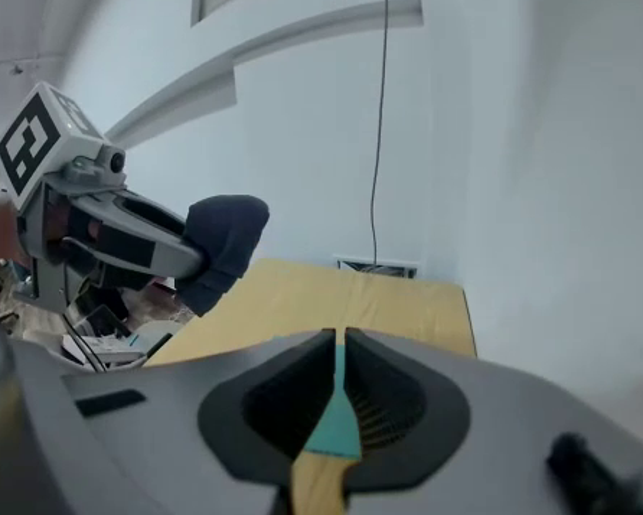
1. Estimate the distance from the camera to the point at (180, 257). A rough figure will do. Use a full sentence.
From the viewpoint of this photo, the point at (180, 257) is 14 cm away.
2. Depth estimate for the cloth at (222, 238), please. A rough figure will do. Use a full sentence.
The camera is separated from the cloth at (222, 238) by 15 cm.
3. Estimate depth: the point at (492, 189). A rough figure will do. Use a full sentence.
The point at (492, 189) lies at roughly 34 cm from the camera.
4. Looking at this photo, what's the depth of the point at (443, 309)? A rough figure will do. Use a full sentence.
Looking through the camera, the point at (443, 309) is about 48 cm away.
